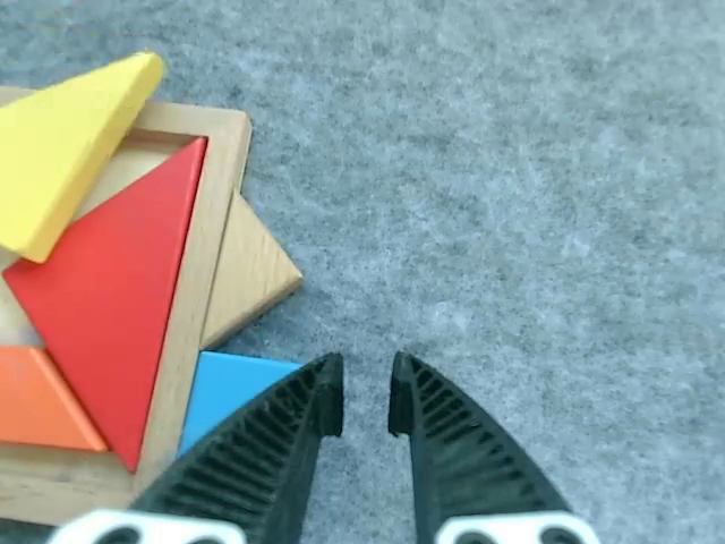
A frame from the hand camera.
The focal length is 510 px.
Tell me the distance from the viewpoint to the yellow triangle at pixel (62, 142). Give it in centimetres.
14.0 cm.

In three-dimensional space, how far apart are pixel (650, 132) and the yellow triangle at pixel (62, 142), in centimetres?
17.5 cm.

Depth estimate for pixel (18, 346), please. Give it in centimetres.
13.5 cm.

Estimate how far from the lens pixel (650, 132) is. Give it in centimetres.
16.4 cm.

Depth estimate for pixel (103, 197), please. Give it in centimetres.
14.9 cm.

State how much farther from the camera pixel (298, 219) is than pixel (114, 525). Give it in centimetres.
8.6 cm.

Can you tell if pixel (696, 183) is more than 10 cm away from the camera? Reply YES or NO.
YES.

